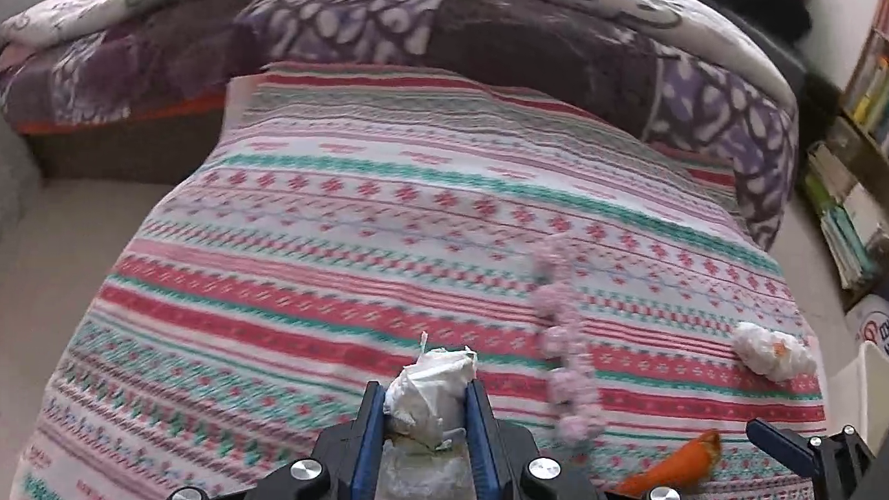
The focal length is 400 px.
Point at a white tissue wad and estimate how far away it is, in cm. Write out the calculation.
Location: (424, 401)
Endpoints: (417, 441), (438, 348)
Apparent span = sqrt((438 - 417)^2 + (441 - 348)^2) = 95 px
Physical span: about 2.8 cm
Distance = focal length * physical span / apparent span = 400 * 2.8 / 95 = 11.8 cm
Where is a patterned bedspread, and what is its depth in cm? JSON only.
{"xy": [363, 208], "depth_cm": 27.7}
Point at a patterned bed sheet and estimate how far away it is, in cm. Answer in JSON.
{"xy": [180, 54], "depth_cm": 41.5}
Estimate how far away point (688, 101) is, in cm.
35.2
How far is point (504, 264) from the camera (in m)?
0.26
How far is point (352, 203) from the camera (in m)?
0.28
